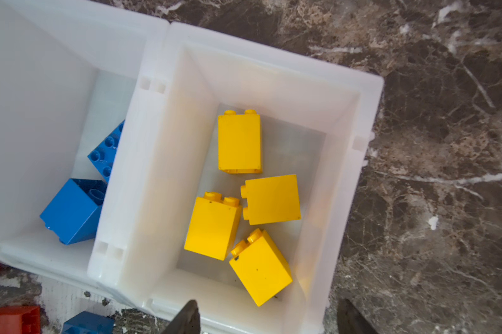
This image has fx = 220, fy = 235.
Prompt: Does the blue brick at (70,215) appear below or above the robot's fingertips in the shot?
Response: Above.

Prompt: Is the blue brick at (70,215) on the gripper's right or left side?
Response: Left.

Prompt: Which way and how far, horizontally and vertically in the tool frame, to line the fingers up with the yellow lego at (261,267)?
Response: 3 mm to the left; 31 mm down.

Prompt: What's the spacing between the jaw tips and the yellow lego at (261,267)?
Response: Approx. 64 mm.

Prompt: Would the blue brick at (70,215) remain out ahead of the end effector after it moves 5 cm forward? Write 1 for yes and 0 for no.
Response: 1

